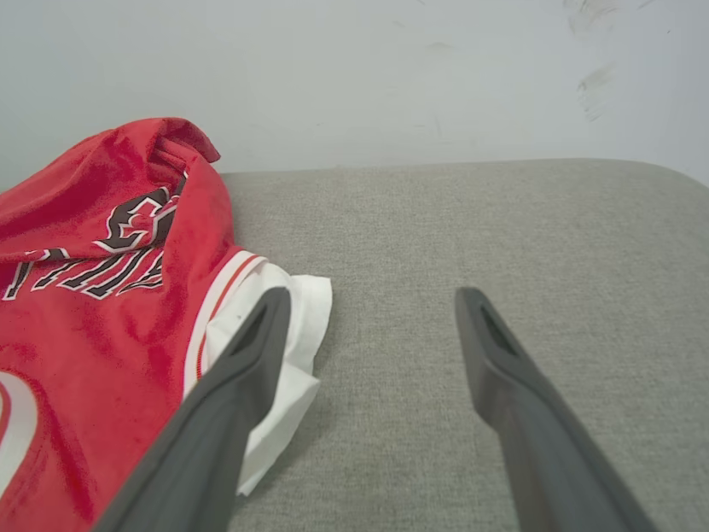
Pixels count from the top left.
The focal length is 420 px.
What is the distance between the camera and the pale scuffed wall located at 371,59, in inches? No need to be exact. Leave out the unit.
21
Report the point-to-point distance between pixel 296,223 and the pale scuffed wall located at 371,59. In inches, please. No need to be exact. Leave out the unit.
13
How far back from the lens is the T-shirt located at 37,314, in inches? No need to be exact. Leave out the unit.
10
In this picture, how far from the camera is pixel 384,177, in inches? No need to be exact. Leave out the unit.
16
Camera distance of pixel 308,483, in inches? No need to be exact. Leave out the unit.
7
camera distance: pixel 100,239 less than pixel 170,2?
yes
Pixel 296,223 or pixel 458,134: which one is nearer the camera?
pixel 296,223
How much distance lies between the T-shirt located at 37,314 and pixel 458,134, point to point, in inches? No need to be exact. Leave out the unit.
21
